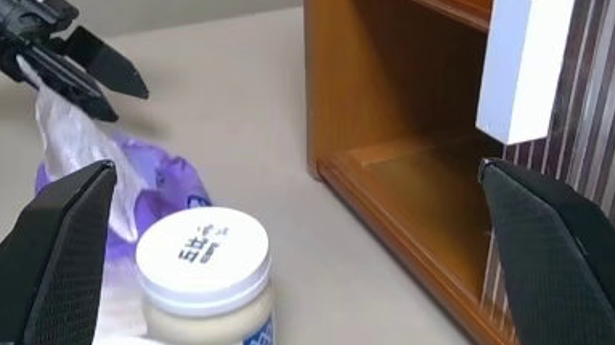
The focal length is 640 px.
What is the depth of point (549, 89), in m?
0.23
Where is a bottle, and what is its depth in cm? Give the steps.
Location: (203, 257)
Edges: (150, 333), (271, 316)
Size in the image = sqrt((271 - 150)**2 + (333 - 316)**2) = 122 px
Actual size ~ 5.1 cm
Distance = focal length * actual size / size in the image = 640 * 5.1 / 122 = 26.8 cm
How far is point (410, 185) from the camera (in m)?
0.42
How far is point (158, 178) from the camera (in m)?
0.40
